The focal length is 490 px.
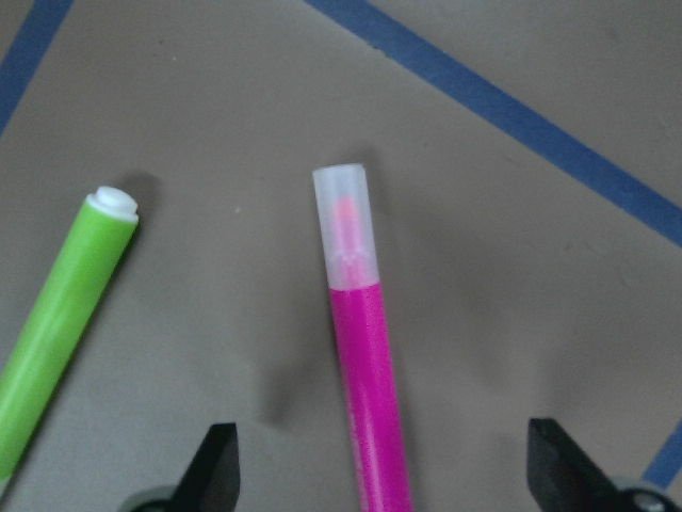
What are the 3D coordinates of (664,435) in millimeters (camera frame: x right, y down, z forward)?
(102, 59, 157)

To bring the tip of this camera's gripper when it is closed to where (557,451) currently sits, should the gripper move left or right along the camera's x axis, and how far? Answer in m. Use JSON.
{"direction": "right", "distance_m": 0.043}

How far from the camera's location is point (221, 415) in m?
0.155

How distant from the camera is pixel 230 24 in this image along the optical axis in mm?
146

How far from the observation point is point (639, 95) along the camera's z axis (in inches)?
5.85

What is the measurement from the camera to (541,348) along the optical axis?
0.154 m

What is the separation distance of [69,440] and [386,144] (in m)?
0.136

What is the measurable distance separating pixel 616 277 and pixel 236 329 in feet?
0.391

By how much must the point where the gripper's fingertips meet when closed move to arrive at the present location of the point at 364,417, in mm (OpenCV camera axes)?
(-6, -11, -14)

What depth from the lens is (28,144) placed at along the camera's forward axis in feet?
0.488

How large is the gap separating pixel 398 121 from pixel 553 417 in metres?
0.105

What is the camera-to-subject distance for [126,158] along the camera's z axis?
0.489 ft

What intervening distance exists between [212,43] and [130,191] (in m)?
0.051

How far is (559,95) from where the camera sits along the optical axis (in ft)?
0.487

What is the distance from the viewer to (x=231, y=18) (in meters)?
0.146

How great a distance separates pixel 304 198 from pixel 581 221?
85 mm

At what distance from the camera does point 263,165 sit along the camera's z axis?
0.491 feet

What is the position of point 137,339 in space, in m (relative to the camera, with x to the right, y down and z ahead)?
(-0.065, 0.027, 0.153)

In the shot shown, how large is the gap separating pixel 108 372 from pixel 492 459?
12.5cm

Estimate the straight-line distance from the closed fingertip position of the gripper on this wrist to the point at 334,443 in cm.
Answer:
1.5

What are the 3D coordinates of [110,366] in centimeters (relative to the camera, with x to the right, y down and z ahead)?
(-7.4, 3.6, 15.4)
